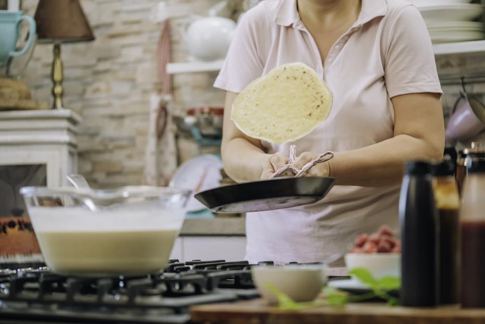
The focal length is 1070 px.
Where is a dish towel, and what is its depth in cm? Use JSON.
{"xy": [161, 121], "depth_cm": 350.2}
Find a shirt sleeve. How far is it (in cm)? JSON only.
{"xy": [410, 56], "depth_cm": 212.8}
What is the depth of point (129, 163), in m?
3.63
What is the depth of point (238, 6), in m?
3.45
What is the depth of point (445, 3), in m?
2.92
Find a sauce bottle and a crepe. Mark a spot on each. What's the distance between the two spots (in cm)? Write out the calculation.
Sauce bottle: pixel (419, 237), depth ≈ 141.7 cm
Crepe: pixel (283, 104), depth ≈ 209.1 cm
Gap in the image plane ≈ 26.1 cm
Depth gap = 209.1 - 141.7 = 67.4 cm
Total distance = sqrt(gap in the image plane^2 + depth gap^2) = sqrt(26.1^2 + 67.4^2) = 72.3 cm
